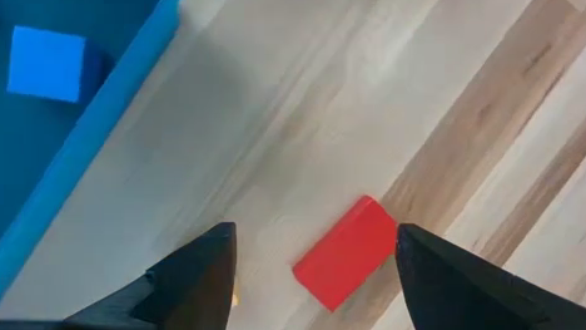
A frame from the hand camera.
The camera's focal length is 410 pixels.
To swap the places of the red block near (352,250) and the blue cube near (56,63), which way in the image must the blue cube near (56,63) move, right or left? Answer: right
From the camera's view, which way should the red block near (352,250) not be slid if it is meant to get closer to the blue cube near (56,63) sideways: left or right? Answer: right
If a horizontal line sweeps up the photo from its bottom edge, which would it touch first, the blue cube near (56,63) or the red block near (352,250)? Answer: the red block
